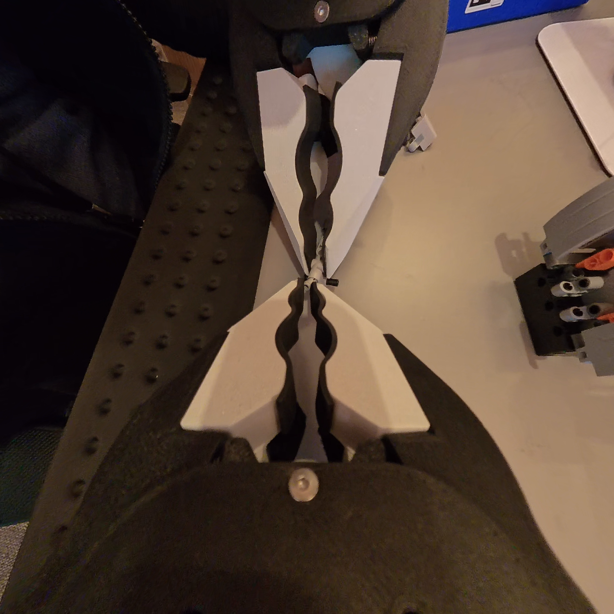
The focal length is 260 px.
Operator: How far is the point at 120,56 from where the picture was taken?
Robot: The depth is 177 millimetres.
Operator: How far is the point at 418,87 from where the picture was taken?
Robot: The depth is 102 millimetres.
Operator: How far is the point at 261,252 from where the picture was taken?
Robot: The depth is 206 millimetres.
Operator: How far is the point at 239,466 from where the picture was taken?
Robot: The depth is 52 millimetres.
